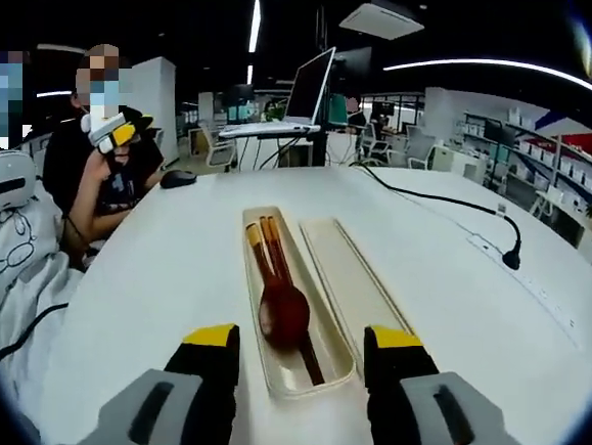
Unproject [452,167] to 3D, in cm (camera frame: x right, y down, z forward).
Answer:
(218.8, -80.6, 238.8)

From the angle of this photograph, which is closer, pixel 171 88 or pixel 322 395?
pixel 322 395

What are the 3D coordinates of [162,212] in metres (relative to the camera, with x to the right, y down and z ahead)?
(-0.244, -0.021, 0.340)

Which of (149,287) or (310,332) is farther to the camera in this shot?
(149,287)

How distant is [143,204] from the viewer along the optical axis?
1.235 feet

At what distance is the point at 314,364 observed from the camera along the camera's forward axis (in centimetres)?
12.4

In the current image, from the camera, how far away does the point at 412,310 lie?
0.532 feet

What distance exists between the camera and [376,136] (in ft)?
12.41

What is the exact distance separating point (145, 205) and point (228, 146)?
232.3 cm

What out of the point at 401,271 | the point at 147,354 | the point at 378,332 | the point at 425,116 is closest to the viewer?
the point at 378,332

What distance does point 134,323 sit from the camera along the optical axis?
0.14 metres

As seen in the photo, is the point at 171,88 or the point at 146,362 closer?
the point at 146,362

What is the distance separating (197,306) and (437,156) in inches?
133.62

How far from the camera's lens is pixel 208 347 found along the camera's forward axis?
0.08m

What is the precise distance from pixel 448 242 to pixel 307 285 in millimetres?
231

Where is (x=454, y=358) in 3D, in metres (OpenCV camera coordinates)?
(0.124, 0.106, 0.110)

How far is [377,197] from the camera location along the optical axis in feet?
1.34

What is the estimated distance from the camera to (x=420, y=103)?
4.41m

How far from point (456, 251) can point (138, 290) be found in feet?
1.31

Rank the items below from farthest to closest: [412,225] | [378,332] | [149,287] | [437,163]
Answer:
[437,163] → [412,225] → [149,287] → [378,332]

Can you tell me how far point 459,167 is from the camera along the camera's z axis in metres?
2.43

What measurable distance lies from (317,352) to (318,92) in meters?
0.57

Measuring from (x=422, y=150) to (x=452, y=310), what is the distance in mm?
2871
